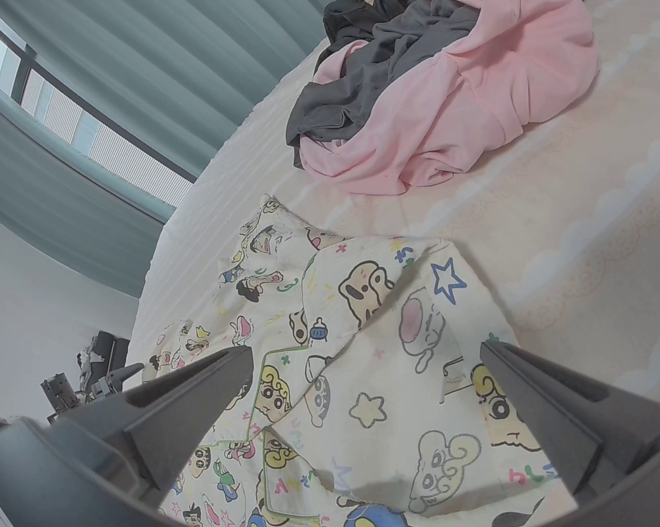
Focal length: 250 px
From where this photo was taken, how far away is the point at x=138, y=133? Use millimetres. About 1193 millimetres.
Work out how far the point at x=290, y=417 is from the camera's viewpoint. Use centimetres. Approximately 19 centimetres.
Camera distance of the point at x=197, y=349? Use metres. Looks like 0.32 metres.
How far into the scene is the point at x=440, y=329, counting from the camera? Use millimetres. 136 millimetres, roughly.
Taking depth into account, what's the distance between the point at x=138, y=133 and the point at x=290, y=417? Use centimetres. About 178 centimetres apart.
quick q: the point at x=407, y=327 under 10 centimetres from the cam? Nope
